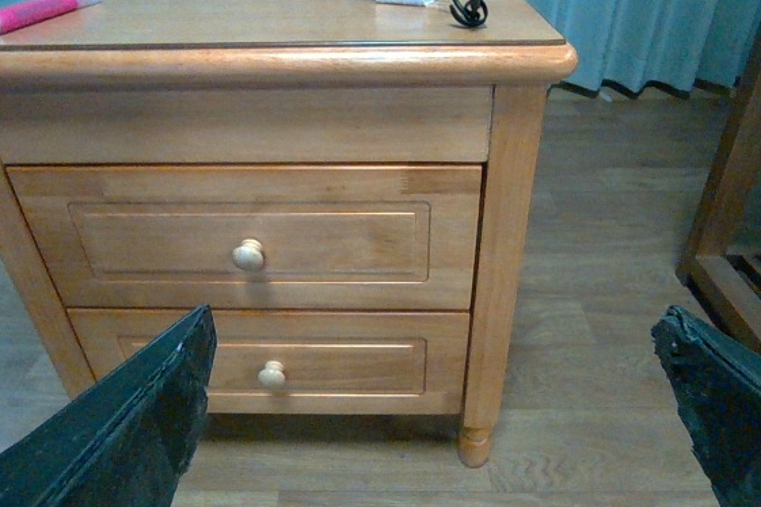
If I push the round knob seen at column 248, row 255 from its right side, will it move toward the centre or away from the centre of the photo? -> away from the centre
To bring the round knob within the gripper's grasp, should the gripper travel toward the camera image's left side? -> yes
